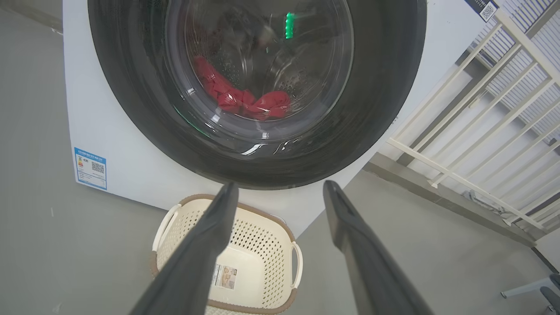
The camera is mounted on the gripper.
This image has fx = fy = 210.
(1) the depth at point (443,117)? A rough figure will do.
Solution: 1318 mm.
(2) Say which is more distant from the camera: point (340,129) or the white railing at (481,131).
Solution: The white railing at (481,131).
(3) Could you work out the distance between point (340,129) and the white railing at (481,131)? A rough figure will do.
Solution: 1490 mm.
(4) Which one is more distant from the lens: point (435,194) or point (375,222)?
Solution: Point (435,194).
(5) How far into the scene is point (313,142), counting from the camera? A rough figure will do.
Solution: 439 mm.
